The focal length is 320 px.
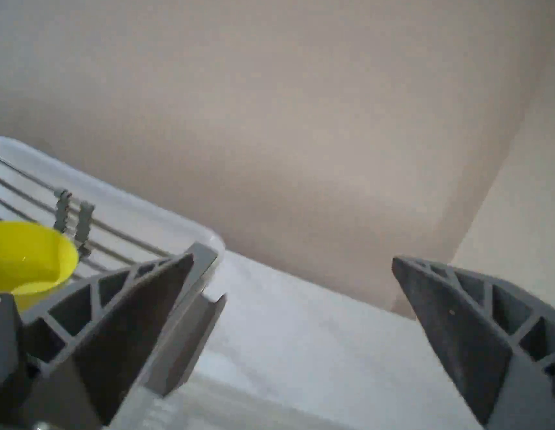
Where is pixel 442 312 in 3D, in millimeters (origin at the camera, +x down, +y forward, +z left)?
(28, 86, -46)

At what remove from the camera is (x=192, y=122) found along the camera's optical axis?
1.024 metres

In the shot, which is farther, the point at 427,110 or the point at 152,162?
the point at 152,162

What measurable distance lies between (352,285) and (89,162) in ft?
3.493

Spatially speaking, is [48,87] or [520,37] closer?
[520,37]

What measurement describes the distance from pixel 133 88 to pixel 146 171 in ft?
0.945

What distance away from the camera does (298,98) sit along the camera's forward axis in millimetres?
967

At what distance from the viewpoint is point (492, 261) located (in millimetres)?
906

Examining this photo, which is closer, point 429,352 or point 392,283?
point 429,352

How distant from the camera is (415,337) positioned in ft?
2.604

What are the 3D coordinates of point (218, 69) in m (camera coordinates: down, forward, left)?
(-0.460, 0.956, 0.194)

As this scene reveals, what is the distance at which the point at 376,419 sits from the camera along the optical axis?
1.715ft

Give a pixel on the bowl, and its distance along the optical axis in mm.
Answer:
(16, 262), 320 mm

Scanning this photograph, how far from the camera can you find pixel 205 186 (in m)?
1.099

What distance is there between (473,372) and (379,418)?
0.568m

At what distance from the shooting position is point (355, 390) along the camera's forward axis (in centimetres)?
57.5

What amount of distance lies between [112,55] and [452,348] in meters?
1.210

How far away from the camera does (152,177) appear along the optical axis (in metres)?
1.105
